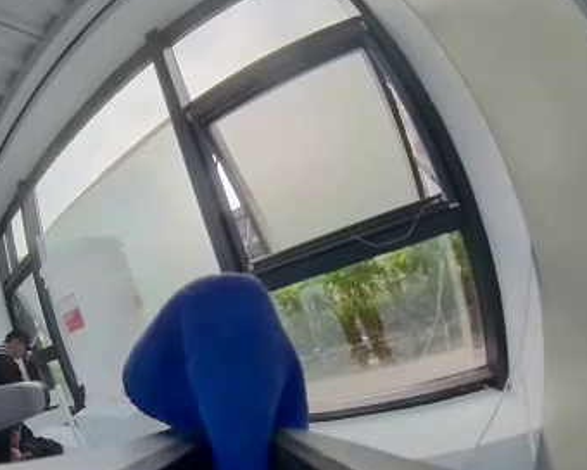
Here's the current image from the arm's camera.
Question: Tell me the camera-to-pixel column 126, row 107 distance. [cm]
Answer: Around 131.6 cm.

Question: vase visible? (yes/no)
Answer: no

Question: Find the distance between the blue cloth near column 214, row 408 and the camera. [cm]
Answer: 7.5 cm, roughly.

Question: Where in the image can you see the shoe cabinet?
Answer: No shoe cabinet in view, so I can't say.

